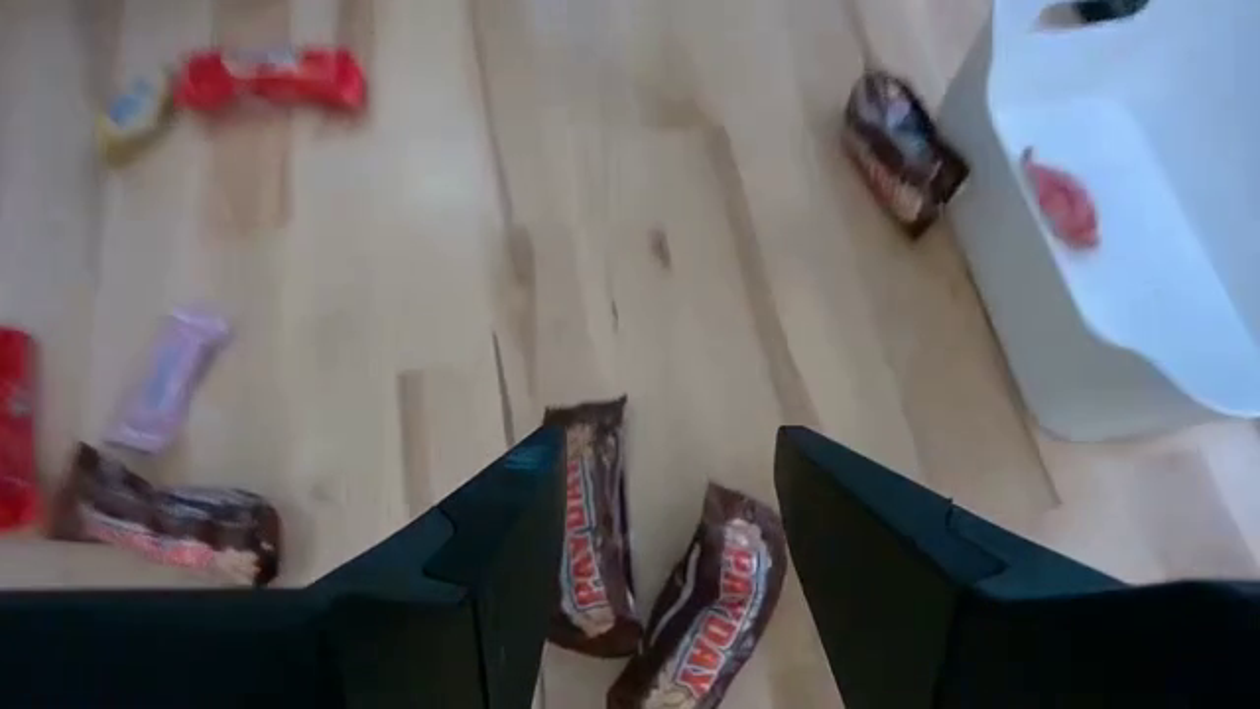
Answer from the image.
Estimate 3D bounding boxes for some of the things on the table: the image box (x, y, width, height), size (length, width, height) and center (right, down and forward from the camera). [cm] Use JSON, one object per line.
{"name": "brown candy bar", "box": [49, 443, 233, 144], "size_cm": [8.9, 3.3, 2.5], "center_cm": [-17.2, 6.3, 24.2]}
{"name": "brown candy bar", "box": [843, 71, 126, 167], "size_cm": [8.5, 3.6, 3.3], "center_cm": [12.9, -9.8, 31.1]}
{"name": "red candy bar", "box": [175, 47, 191, 65], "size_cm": [8.6, 2.9, 1.8], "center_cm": [-17.7, -13.4, 31.6]}

